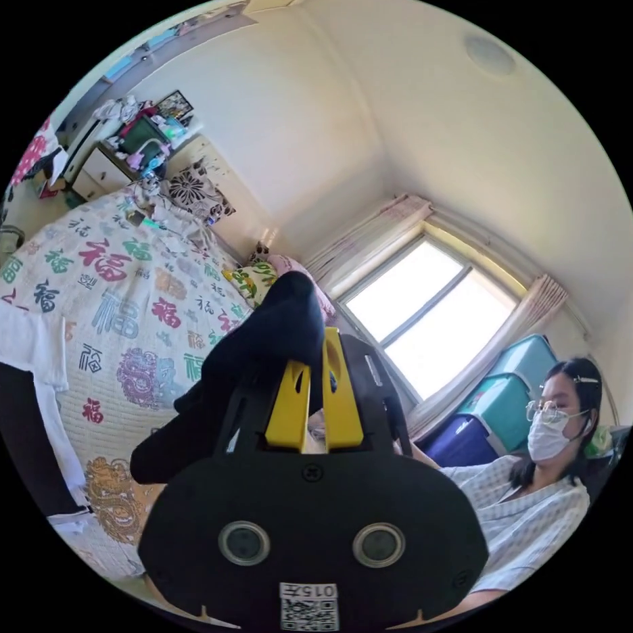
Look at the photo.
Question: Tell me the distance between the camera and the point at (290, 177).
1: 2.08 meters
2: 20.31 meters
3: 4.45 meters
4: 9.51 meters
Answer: 1

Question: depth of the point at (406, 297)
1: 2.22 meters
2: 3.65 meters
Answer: 1

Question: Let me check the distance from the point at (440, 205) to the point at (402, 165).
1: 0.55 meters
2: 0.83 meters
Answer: 2

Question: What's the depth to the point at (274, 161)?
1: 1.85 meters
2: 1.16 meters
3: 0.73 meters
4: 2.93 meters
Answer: 1

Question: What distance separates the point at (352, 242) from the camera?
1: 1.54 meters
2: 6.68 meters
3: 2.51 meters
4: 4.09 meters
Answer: 3

